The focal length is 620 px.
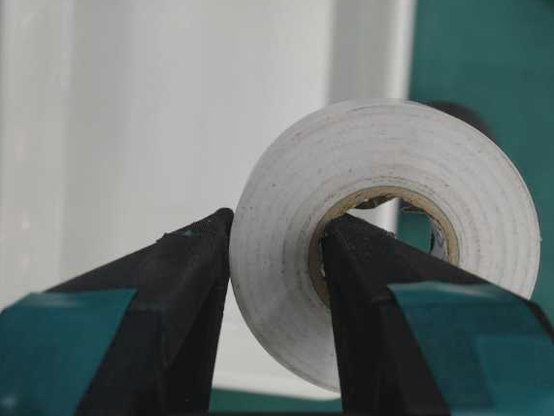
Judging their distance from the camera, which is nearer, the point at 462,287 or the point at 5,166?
the point at 462,287

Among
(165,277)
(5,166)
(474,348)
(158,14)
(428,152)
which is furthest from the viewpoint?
(158,14)

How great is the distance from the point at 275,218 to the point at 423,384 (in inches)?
2.85

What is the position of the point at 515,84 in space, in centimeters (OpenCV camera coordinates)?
(14.4, -7.4, 37.1)

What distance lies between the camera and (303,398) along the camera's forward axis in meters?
0.392

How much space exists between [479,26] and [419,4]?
3.8 centimetres

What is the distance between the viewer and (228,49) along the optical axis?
0.377 m

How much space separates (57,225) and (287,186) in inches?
11.26

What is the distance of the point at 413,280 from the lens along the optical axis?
9.9 centimetres

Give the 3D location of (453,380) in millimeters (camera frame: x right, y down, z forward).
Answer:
(21, 21, 75)

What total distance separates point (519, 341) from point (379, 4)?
30.4 centimetres

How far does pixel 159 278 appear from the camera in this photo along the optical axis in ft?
0.354

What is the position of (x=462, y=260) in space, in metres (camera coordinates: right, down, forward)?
(0.042, 0.012, 0.141)

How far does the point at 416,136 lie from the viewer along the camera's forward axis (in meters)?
0.137

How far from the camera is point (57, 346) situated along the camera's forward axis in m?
0.080

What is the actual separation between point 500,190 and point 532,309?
0.057 meters

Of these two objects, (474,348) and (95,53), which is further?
(95,53)

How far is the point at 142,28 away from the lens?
379 mm

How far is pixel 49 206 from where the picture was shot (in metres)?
0.383

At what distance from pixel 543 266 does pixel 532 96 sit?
0.103 meters

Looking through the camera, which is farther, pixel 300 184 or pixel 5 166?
pixel 5 166

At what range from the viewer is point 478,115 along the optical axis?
0.372 m

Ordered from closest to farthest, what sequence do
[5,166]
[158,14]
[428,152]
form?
[428,152] → [5,166] → [158,14]
